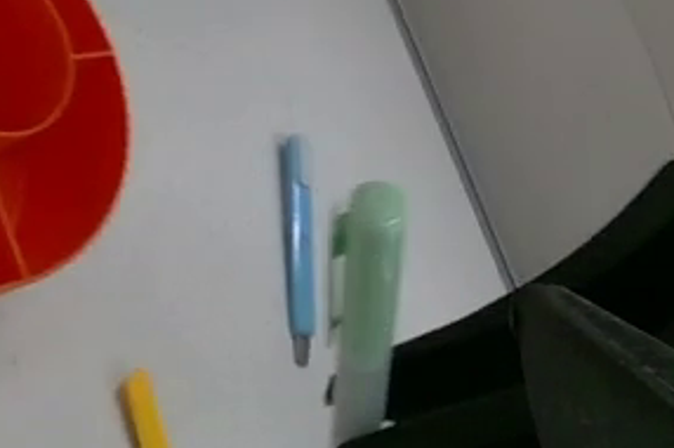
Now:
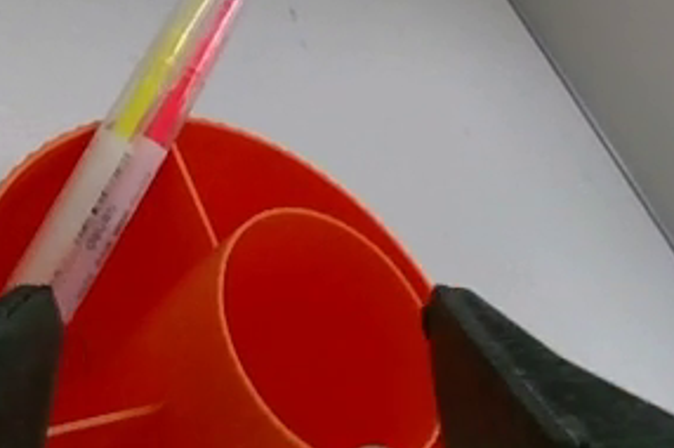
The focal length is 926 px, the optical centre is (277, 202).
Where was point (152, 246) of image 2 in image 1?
out of view
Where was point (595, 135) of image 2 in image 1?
out of view
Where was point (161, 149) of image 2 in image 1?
out of view
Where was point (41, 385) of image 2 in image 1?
on the gripper
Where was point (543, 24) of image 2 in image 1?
out of view
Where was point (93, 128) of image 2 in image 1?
out of view
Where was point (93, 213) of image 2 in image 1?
out of view
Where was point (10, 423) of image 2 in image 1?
on the gripper
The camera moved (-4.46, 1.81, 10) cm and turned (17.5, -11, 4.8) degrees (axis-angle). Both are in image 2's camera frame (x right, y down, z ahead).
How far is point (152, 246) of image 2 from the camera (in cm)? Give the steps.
In image 1: out of view, so can't triangulate
Depth ≈ 23.6 cm
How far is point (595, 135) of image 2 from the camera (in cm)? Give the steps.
In image 1: out of view, so can't triangulate
Depth ≈ 65.4 cm
